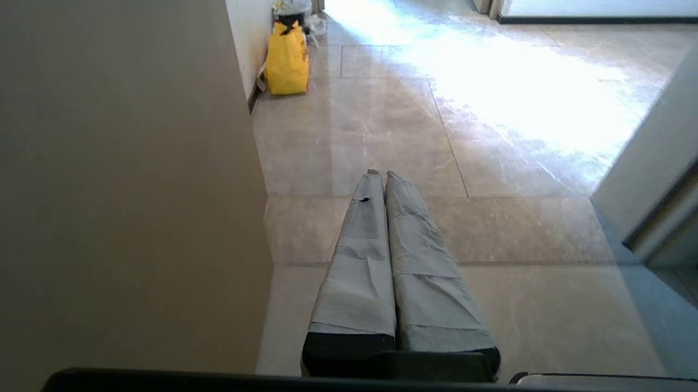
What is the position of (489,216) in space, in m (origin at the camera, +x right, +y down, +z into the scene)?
(0.413, 0.043, 1.033)

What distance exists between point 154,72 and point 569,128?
4.874 feet

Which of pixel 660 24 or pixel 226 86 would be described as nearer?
pixel 226 86

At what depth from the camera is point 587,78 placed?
169.9 cm

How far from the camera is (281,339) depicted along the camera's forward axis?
30.11 inches

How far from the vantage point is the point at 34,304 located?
213mm

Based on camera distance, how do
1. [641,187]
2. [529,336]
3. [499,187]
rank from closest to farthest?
[529,336] → [641,187] → [499,187]

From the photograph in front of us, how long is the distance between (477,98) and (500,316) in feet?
3.432

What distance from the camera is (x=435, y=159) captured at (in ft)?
4.020

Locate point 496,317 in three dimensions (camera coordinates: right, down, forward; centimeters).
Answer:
(33.9, 26.5, 80.6)

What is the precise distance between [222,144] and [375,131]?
0.868 metres

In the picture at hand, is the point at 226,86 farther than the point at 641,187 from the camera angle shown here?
No

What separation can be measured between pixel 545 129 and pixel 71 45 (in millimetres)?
1493

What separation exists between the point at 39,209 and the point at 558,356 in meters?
0.885

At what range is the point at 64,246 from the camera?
0.235 metres

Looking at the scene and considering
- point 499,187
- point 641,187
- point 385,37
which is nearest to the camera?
point 641,187

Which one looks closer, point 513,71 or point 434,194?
point 434,194

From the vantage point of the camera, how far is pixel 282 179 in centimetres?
114.5

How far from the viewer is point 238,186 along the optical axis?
0.627m

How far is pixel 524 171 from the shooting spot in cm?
117.8

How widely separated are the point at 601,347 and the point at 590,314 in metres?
0.079

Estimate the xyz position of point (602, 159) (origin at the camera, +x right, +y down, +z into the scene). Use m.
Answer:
(0.897, -0.150, 1.235)

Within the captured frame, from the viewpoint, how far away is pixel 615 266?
0.905 m
